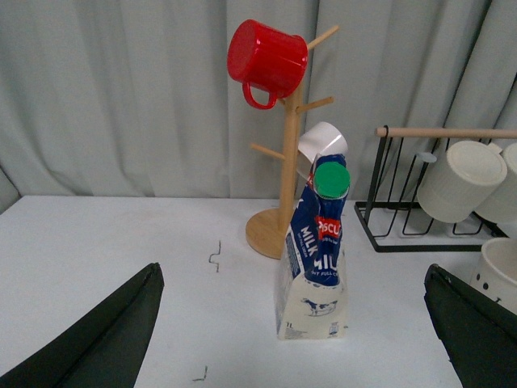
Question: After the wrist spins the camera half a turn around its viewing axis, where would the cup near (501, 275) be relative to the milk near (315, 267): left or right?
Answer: left

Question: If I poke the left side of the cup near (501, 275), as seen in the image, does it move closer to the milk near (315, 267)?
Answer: no

